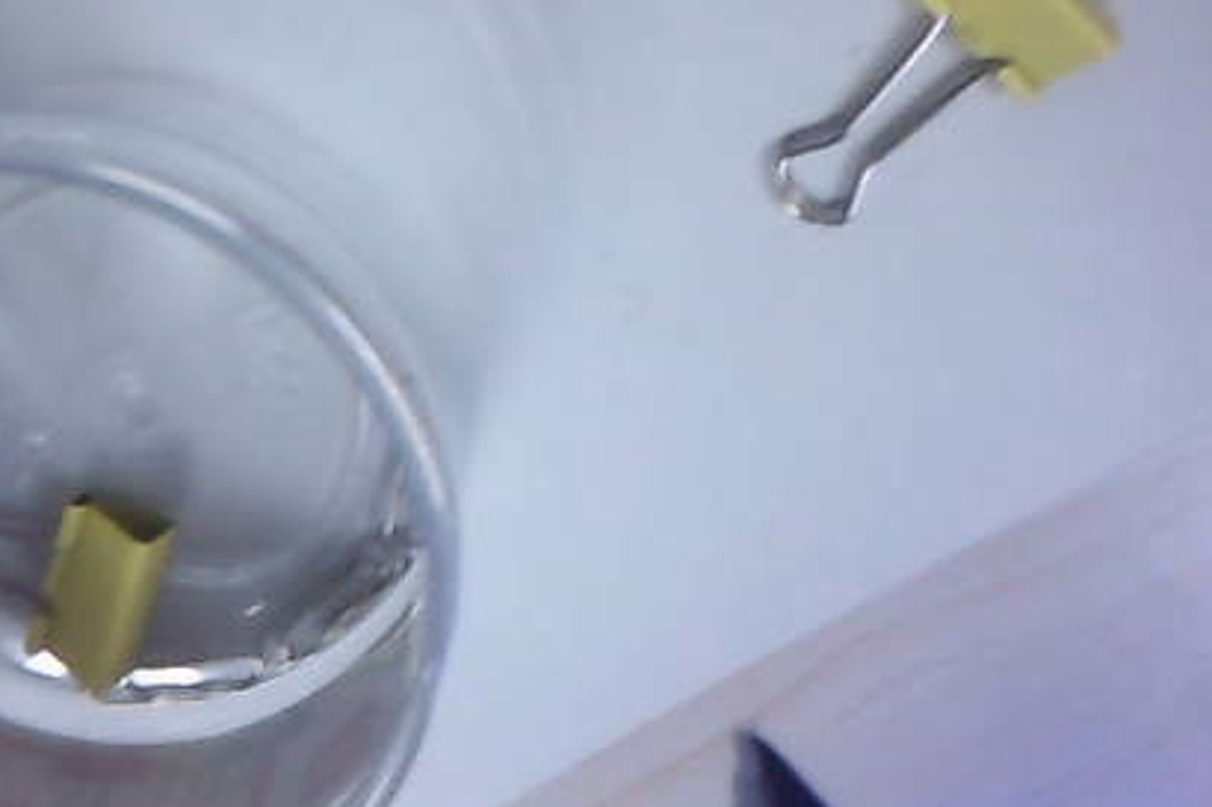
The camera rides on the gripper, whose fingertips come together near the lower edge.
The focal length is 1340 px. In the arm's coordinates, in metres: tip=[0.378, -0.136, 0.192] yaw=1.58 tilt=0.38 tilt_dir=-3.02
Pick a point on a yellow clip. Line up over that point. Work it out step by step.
Yellow clip: pixel (107, 554)
Where the gripper would land: (438, 406)
Error right in the picture ≈ -0.048 m
Error up in the picture ≈ -0.023 m
Picture right, in the arm's axes = (cos(yaw), sin(yaw)) = (cos(1.58), sin(1.58)) = (-0.009, 1.000)
Picture up, in the arm's axes = (-sin(yaw), cos(yaw)) = (-1.000, -0.009)
Move = error right × picture right + error up × picture up = -0.048 × (-0.009, 1.000) + (-0.023) × (-1.000, -0.009) = (0.023, -0.048) m
Target = tip + move = (0.378, -0.136) + (0.023, -0.048) = (0.401, -0.184) m
Length of the move = √(0.023² + (-0.048)²) = 0.053 m
Lined up already (within 0.02 m)? 0.053 ≥ 0.02, so no
